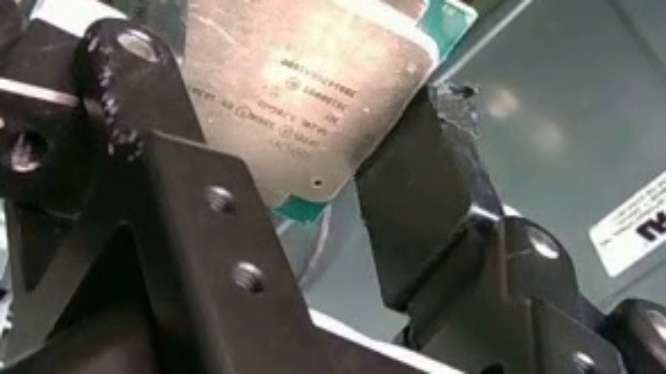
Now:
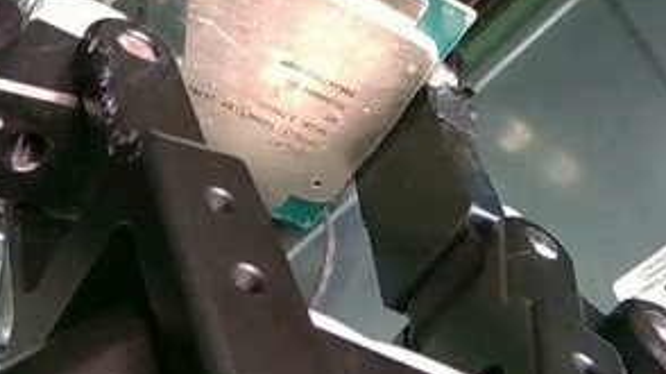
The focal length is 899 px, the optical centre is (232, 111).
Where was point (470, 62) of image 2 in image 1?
hidden
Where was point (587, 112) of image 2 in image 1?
[568, 75]
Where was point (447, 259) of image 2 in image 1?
on the gripper
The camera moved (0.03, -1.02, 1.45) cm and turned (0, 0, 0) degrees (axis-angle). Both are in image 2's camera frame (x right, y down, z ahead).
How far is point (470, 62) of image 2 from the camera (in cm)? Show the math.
In image 1: hidden, so can't triangulate
Depth ≈ 28.6 cm
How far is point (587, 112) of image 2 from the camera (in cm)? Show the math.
In image 1: (568, 75)
Lens distortion: small
Corrected for the turn = (568, 75) rotated by (0, 0, 0) degrees = (568, 75)
Shift in y = 75 − 112 = -37 px
Pixels from centre = 75 − 111 = -36 px
Depth = (focal length × move down − pixels from centre × move ahead) ÷ shift = (899 × (-1.02) − (-36) × 1.45) ÷ (-37) = (-916.98 − (-52.2)) ÷ (-37) = -864.78 ÷ (-37) = 23.4 cm
